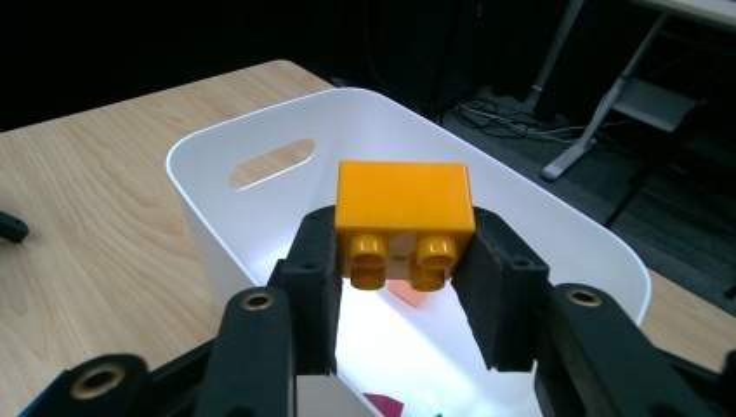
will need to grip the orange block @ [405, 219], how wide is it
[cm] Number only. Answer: 3
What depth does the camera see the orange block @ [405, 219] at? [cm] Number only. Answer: 9
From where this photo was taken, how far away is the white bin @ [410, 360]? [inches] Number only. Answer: 12
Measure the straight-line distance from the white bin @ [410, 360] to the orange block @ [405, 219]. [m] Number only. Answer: 0.25
